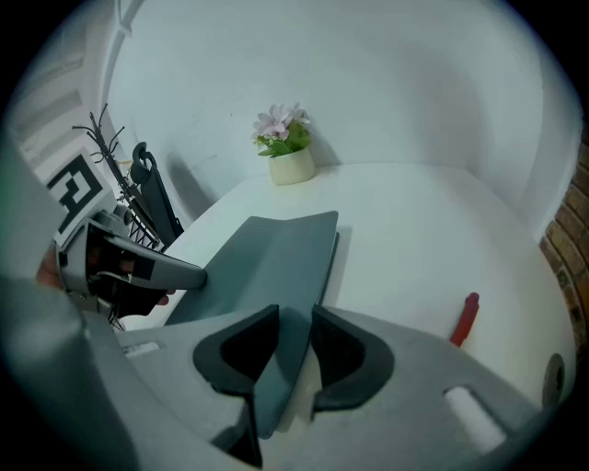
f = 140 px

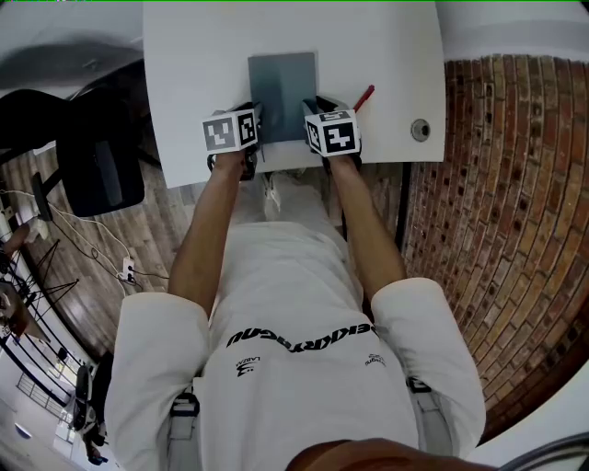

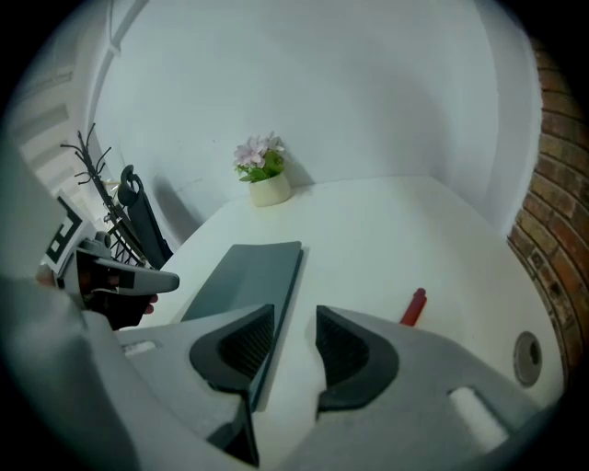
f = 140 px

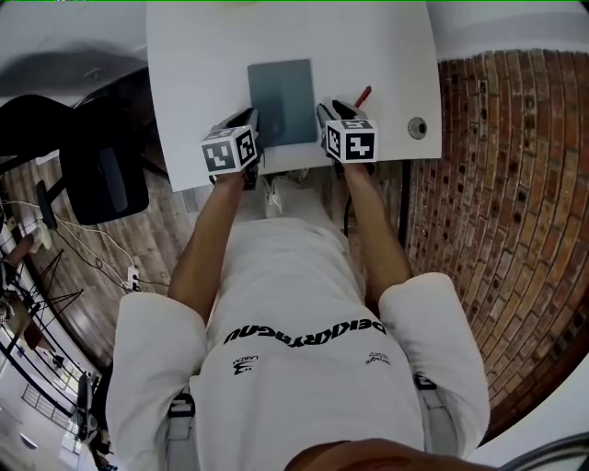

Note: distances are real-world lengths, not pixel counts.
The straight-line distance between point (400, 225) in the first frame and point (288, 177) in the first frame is 28.2 centimeters.
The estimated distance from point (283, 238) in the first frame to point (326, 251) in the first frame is 5.3 centimeters.
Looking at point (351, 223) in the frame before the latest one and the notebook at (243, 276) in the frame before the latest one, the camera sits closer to the notebook at (243, 276) in the frame before the latest one.
